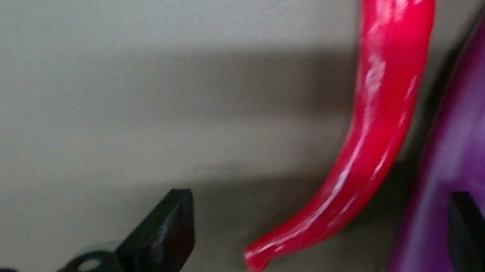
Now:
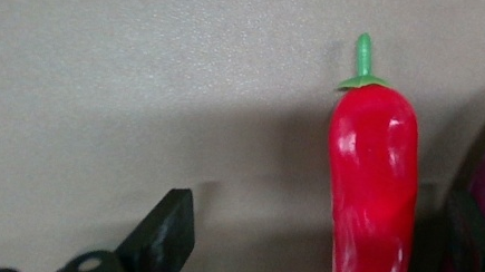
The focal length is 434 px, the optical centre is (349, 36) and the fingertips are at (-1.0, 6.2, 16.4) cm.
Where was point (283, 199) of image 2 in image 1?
[316, 32]
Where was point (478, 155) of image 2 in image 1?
[483, 7]
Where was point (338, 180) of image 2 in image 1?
[369, 5]
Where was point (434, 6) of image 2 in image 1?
out of view
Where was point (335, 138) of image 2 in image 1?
out of view
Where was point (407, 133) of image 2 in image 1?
out of view
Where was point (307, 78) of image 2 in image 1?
out of view
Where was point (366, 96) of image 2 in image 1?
out of view
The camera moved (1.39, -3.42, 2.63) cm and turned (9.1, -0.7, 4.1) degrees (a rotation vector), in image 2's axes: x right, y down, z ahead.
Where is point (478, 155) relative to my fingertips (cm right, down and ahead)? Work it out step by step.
Match in image 1: (483, 7)
Lens distortion: small
With the camera's turn undone = (483, 7) rotated by (-9.1, 0.7, -4.1) degrees = (489, 66)
Parallax in y = 66 - 155 = -89 px
Pixels from centre = 66 - 36 = 30 px
Depth = (focal length * move down - pixels from centre * move ahead) / parallax = (434 * (-3.42) - 30 * 2.63) / (-89) = (-1484.28 - 78.9) / (-89) = -1563.18 / (-89) = 17.6 cm
Right of the camera = (x - centre x) * depth / focal length = (478 - 349) * 17.6 / 434 = 5.2 cm
Down from the camera = (y - centre y) * depth / focal length = (155 - 36) * 17.6 / 434 = 4.8 cm
Offset = (right, down, depth) - fingertips = (5.2, 4.8, 17.6) - (-1.0, 6.2, 16.4) = (6.2, -1.4, 1.2) cm
Is that point where the fingertips would close? no
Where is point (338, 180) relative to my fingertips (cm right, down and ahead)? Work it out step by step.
Match in image 1: (369, 5)
Lens distortion: small
With the camera's turn undone = (369, 5) rotated by (-9.1, 0.7, -4.1) degrees = (375, 72)
Parallax in y = 72 - 180 = -108 px
Pixels from centre = 72 - 36 = 36 px
Depth = (focal length * move down - pixels from centre * move ahead) / parallax = (434 * (-3.42) - 36 * 2.63) / (-108) = (-1484.28 - 94.68) / (-108) = -1578.96 / (-108) = 14.6 cm
Right of the camera = (x - centre x) * depth / focal length = (338 - 349) * 14.6 / 434 = -0.4 cm
Down from the camera = (y - centre y) * depth / focal length = (180 - 36) * 14.6 / 434 = 4.8 cm
Offset = (right, down, depth) - fingertips = (-0.4, 4.8, 14.6) - (-1.0, 6.2, 16.4) = (0.6, -1.4, -1.8) cm
Is that point where the fingertips would close? maybe
